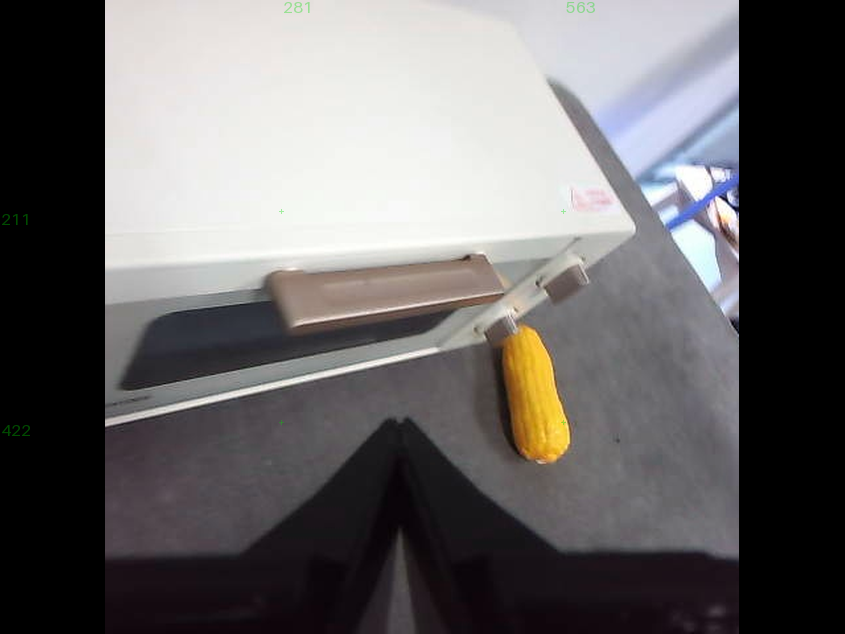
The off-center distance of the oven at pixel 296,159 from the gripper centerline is 0.049 m to the left.
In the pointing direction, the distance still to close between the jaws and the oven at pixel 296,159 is 0.184 m.
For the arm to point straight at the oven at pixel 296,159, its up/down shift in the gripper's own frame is 0.042 m up.
